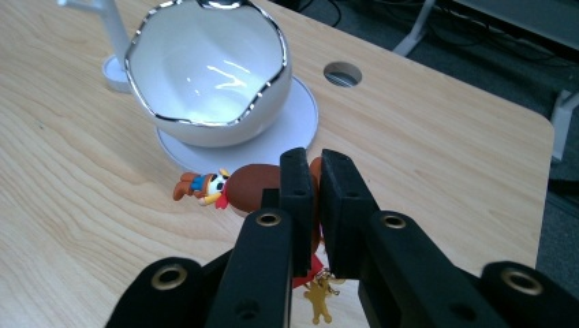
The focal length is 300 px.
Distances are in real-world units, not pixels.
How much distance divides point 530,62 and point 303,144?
1.838 metres

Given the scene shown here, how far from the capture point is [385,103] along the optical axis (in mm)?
355

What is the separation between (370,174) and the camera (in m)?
0.295

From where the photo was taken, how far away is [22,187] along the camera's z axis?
0.860 ft

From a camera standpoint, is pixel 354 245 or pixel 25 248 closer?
pixel 354 245

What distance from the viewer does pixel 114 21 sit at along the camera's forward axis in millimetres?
289

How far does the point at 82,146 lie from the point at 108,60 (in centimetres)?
11.4

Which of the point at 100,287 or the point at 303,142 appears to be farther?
the point at 303,142

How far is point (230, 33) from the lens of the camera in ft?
0.938

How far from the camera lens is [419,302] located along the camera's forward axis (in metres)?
0.049

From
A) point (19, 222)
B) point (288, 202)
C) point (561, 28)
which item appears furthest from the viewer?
point (561, 28)

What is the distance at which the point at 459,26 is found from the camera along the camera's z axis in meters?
1.675

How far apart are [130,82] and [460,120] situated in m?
0.346

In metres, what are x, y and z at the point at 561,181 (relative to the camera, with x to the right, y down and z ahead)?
(1.036, 0.066, 1.119)

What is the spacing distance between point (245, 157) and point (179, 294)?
0.228 metres

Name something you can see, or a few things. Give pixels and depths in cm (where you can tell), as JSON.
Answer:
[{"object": "small brown toy figure keychain", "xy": [235, 189], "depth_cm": 12.3}, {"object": "small gold charm", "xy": [317, 301]}]

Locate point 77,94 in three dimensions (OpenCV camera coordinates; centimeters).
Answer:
(-23.6, -7.7, 32.8)

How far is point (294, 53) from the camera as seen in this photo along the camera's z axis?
395mm
